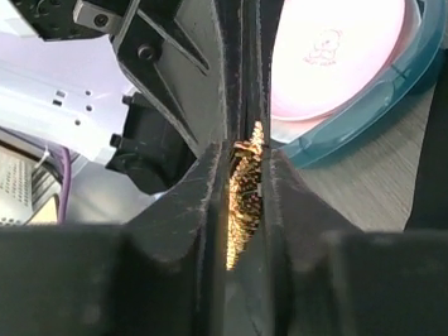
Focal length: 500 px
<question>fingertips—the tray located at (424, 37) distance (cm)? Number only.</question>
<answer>29.0</answer>
